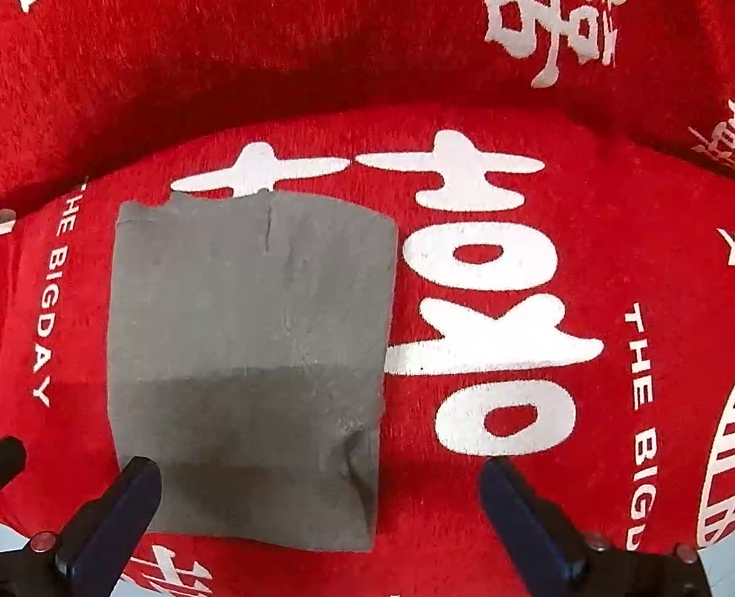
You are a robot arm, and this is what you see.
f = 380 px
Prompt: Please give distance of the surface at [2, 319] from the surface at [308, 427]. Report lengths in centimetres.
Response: Somewhere around 50.1cm.

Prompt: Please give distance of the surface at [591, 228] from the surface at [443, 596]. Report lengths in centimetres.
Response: Somewhere around 37.4cm.

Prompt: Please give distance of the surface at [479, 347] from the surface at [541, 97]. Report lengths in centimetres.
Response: Somewhere around 26.9cm.

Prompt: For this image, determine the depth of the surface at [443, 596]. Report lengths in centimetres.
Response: 25.3cm.

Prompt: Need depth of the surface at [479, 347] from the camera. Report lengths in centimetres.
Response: Its depth is about 29.7cm.

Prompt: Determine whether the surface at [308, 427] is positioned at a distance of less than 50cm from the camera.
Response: yes

